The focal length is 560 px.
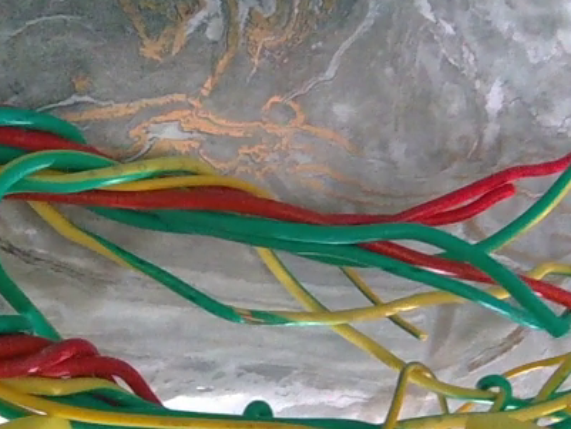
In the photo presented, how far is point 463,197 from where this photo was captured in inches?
5.53

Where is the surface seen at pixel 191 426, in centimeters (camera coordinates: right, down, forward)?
(-1.7, 3.7, 9.6)

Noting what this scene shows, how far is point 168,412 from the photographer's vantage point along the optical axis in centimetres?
9.6

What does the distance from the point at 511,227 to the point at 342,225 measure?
0.054 meters

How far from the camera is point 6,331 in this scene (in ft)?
0.263

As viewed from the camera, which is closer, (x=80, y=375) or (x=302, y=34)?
(x=80, y=375)

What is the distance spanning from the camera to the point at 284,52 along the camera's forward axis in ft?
0.385

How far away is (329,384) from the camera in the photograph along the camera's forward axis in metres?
0.138

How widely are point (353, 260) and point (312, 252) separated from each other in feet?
0.037

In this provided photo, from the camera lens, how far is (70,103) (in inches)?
3.94

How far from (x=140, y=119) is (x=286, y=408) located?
76mm

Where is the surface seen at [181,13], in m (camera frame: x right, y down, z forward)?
(-0.020, -0.038, 0.106)

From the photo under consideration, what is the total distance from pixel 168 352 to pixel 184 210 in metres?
0.032

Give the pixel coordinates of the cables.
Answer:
(266,230)

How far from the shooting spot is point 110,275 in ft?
0.357

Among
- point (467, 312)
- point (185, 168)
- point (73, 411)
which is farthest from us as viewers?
point (467, 312)

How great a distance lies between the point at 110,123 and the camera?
104 mm

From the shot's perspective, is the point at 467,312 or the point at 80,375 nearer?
the point at 80,375
